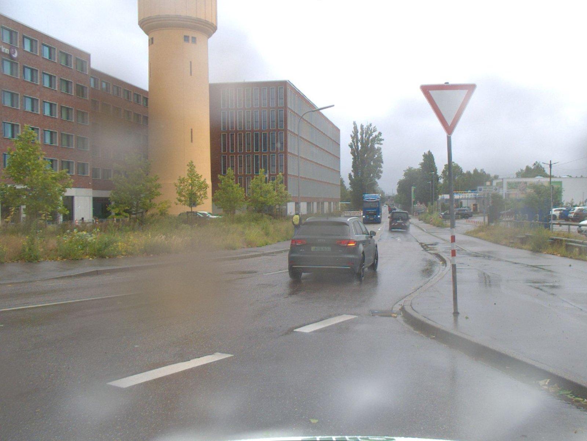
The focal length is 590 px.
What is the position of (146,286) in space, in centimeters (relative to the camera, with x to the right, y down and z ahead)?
(-300, 127, 1221)

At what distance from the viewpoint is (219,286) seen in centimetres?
1237

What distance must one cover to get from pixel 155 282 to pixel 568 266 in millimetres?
10045

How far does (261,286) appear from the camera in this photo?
498 inches

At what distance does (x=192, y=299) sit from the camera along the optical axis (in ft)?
34.0

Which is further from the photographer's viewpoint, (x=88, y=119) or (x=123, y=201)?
(x=88, y=119)

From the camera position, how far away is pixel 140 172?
3727 centimetres

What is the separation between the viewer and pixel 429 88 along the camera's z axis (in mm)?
8625

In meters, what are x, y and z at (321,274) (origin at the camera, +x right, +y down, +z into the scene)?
(0.61, 1.12, 12.90)

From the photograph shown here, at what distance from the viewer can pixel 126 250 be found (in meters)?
19.8

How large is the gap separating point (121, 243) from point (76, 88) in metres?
58.8

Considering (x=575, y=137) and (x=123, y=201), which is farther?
(x=123, y=201)

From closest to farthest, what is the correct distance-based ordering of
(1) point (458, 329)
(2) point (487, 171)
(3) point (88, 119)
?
(1) point (458, 329) → (2) point (487, 171) → (3) point (88, 119)

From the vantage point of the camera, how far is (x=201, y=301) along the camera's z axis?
1009cm

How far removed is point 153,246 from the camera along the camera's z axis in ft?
68.4

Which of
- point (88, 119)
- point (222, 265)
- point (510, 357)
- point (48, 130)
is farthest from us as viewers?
point (88, 119)

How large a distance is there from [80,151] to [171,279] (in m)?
64.8

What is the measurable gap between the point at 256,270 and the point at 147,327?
26.6 feet

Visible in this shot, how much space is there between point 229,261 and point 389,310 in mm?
10399

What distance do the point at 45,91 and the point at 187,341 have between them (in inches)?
2632

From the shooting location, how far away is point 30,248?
17194mm

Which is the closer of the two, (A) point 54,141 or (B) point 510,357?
(B) point 510,357

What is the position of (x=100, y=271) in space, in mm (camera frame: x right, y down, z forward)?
(-5203, 1307, 16192)
